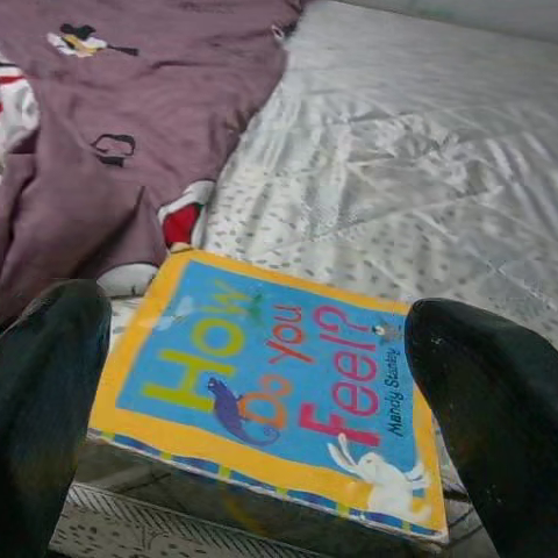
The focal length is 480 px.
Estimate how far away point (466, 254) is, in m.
0.421
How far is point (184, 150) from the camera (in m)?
0.436
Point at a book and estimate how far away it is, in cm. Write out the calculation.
Pixel: (262, 380)
Endpoints: (123, 333), (433, 429)
Size in pixels = sqrt((433 - 123)**2 + (429 - 333)**2) = 325 px
Physical size ~ 18.6 cm
Distance = focal length * physical size / size in pixels = 480 * 18.6 / 325 = 27.5 cm
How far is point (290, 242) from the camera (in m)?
0.403
